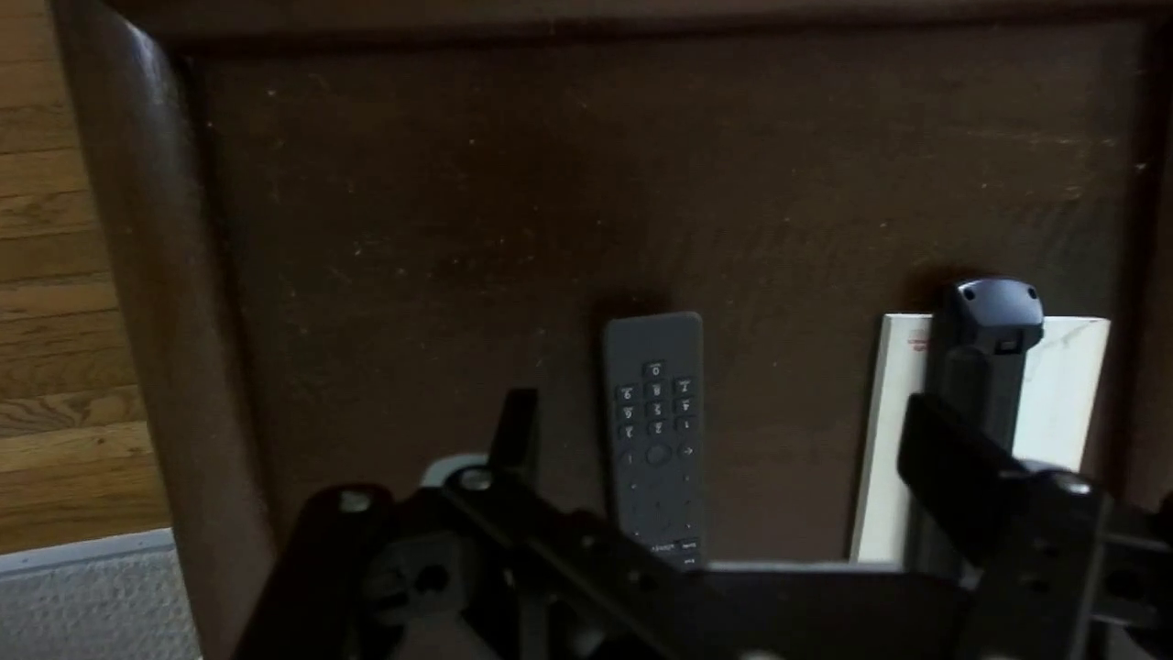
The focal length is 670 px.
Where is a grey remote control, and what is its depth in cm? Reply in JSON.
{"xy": [656, 440], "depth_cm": 30.9}
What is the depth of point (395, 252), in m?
0.297
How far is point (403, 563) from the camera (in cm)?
11.1
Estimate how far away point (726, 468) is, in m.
0.346
